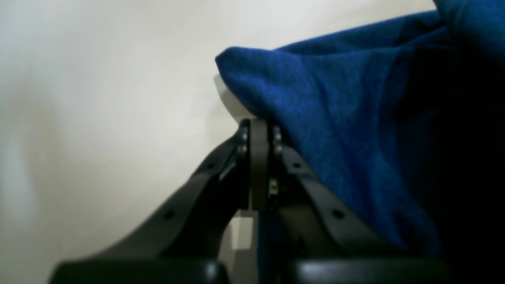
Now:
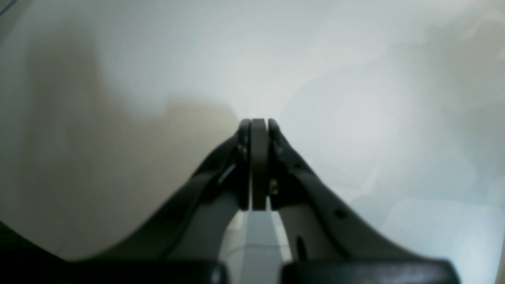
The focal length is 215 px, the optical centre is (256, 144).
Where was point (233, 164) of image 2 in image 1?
on the gripper
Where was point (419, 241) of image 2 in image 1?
out of view
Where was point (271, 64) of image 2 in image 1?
out of view
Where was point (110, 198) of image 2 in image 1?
out of view
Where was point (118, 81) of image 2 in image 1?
out of view
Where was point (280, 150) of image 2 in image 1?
on the gripper
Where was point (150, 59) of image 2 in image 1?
out of view
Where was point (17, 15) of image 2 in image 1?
out of view
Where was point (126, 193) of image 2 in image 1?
out of view
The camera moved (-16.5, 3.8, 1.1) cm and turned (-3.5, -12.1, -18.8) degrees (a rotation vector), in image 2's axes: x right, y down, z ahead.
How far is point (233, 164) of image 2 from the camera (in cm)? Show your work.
Match in image 1: it moves with the camera, so can't triangulate
Estimated depth ≈ 8.7 cm
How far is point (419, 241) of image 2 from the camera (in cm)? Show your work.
Match in image 1: out of view, so can't triangulate
Estimated depth ≈ 11.1 cm
